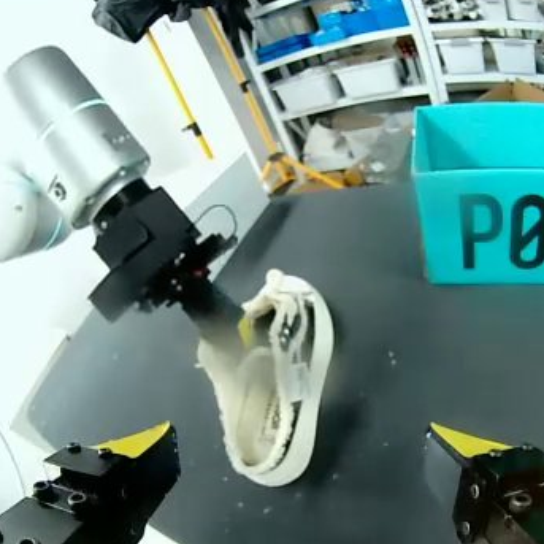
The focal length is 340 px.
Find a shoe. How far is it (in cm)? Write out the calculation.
Location: (267, 389)
Endpoints: (200, 364), (322, 388)
Span in pixels = √((322 − 200)² + (388 − 364)²) = 124 px
Real span ≈ 12.5 cm
Distance from the camera = focal length × real span / span in pixels = 340 × 12.5 / 124 = 34.3 cm
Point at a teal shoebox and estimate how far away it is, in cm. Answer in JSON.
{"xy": [535, 192], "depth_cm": 26.4}
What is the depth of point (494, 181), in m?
0.277
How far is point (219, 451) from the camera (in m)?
0.347
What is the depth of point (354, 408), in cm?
33.1
